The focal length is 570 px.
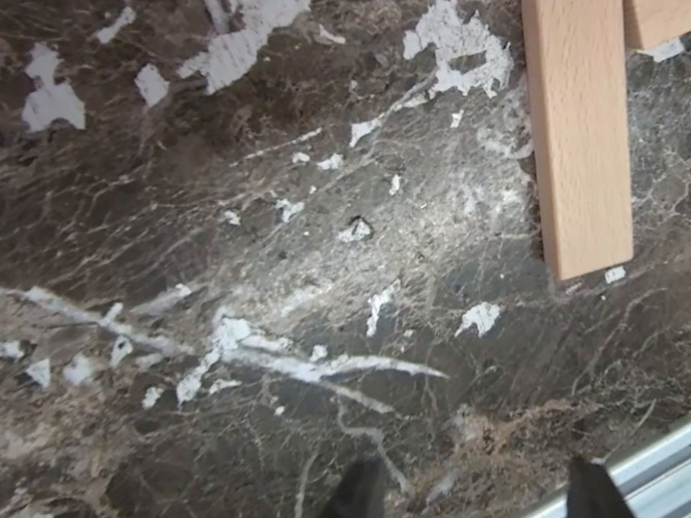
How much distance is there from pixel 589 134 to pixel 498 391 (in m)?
0.099

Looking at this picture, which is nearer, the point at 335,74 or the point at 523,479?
the point at 335,74

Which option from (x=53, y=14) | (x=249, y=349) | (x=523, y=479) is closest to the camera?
(x=53, y=14)

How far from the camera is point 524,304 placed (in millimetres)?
203

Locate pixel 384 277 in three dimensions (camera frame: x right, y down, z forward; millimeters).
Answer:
(14, 5, 194)

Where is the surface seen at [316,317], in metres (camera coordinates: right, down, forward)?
(-0.008, 0.017, 0.197)

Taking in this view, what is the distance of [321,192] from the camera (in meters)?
0.181

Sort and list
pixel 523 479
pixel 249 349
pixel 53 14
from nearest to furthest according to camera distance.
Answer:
1. pixel 53 14
2. pixel 249 349
3. pixel 523 479

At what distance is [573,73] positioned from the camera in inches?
6.21

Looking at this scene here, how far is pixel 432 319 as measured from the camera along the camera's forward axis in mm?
202

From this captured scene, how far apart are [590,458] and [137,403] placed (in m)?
0.170

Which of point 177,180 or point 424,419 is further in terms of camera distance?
point 424,419

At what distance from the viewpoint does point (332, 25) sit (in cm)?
16.3

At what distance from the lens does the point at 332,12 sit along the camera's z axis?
0.161 m

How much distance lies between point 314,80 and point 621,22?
0.095 metres

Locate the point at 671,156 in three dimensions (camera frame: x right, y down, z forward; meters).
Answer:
(0.119, -0.034, 0.186)

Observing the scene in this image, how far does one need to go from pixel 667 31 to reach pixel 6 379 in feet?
0.719

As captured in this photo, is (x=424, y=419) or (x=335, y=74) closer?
(x=335, y=74)

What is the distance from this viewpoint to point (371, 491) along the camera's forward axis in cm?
9.4

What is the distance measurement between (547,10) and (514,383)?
0.425 ft

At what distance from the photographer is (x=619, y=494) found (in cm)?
8.1

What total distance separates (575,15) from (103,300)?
15.9 cm

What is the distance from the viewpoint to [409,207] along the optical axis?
18.5cm
